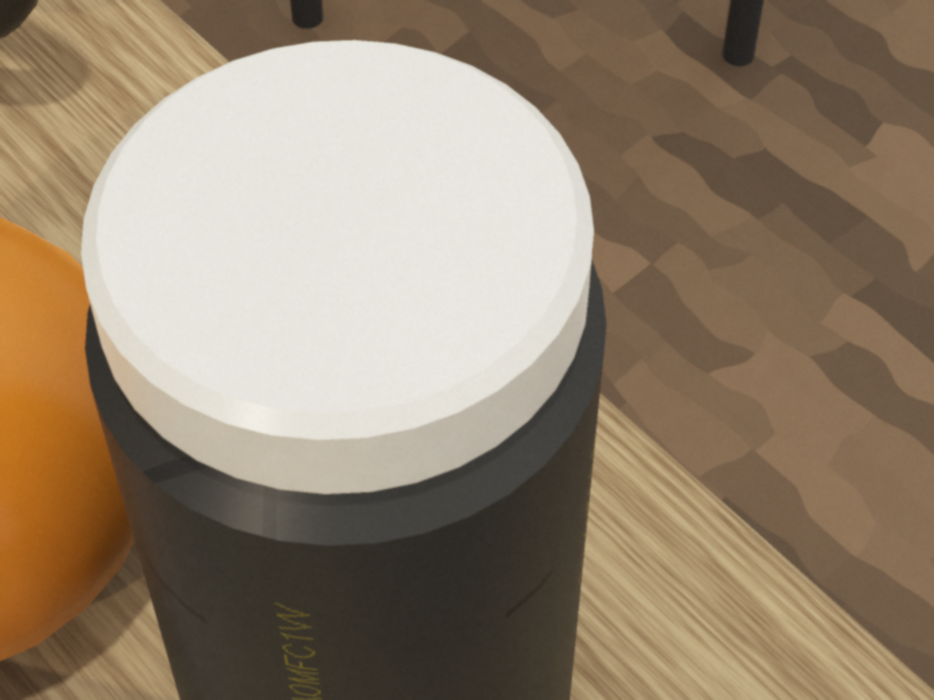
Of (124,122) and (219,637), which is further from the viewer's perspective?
(124,122)

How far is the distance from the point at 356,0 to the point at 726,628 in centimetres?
144.0

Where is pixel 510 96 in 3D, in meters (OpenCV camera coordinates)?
(0.005, -0.030, 0.228)

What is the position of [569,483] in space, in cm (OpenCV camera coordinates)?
(1.2, 1.6, 23.4)

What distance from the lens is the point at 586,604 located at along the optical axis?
0.333 m

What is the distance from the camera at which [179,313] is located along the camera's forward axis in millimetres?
209

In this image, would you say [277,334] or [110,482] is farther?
[110,482]

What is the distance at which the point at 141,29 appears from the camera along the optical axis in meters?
0.413

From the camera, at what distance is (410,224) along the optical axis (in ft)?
0.711

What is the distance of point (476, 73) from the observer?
0.230 metres

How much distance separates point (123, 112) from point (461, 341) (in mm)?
211

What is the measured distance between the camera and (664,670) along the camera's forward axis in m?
0.326

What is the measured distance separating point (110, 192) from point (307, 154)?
2.3 cm

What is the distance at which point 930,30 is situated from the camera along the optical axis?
169.5 centimetres

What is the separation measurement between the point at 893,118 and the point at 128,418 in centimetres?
148.2

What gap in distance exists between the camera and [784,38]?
1.689 meters

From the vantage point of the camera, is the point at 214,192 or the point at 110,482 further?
the point at 110,482
